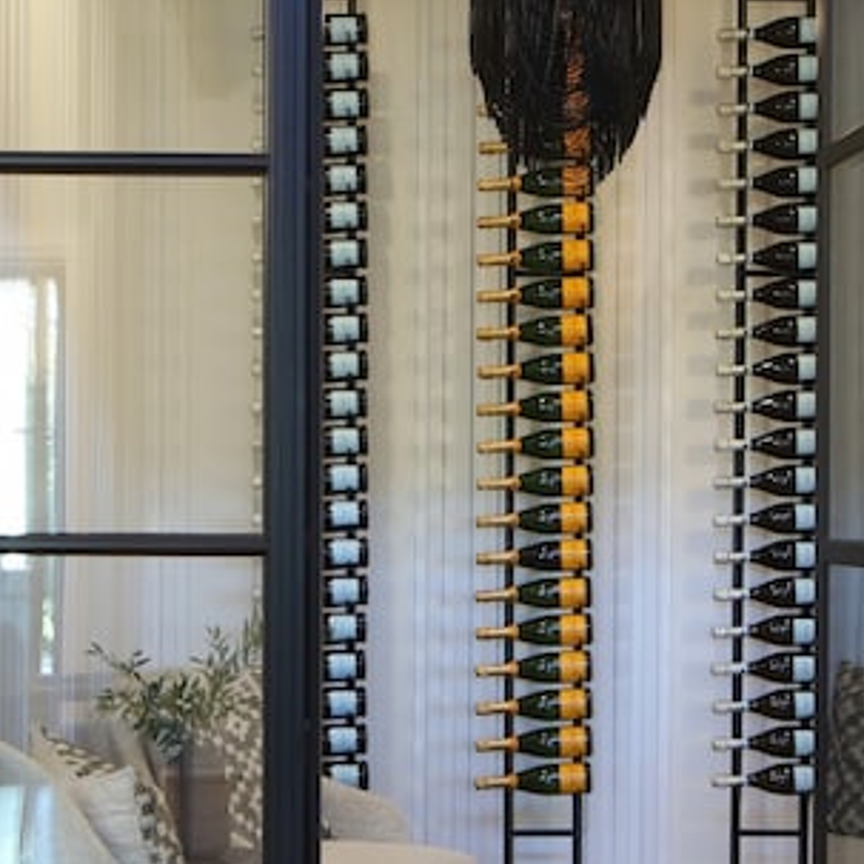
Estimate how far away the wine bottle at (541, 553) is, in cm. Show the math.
Endpoints: (476, 559), (590, 553)
Real span ≈ 30.9 cm
Span in the image = √((590 - 476)² + (559 - 553)²) = 114 px
Focal length ≈ 2070 px
Depth = focal length × real span / span in the image = 2070 × 30.9 / 114 = 561.1 cm
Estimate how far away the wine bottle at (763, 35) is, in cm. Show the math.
Endpoints: (721, 39), (817, 28)
Real span ≈ 25.5 cm
Span in the image = √((817 - 721)² + (39 - 28)²) = 97 px
Depth = focal length × real span / span in the image = 2070 × 25.5 / 97 = 544.2 cm
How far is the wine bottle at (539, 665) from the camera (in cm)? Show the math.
Endpoints: (475, 667), (590, 667)
Real span ≈ 31.1 cm
Span in the image = 590 - 475 = 115 px
Depth = focal length × real span / span in the image = 2070 × 31.1 / 115 = 559.8 cm
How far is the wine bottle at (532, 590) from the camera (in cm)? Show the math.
Endpoints: (475, 592), (589, 591)
Real span ≈ 30.8 cm
Span in the image = √((589 - 475)² + (592 - 591)²) = 114 px
Depth = focal length × real span / span in the image = 2070 × 30.8 / 114 = 559.3 cm
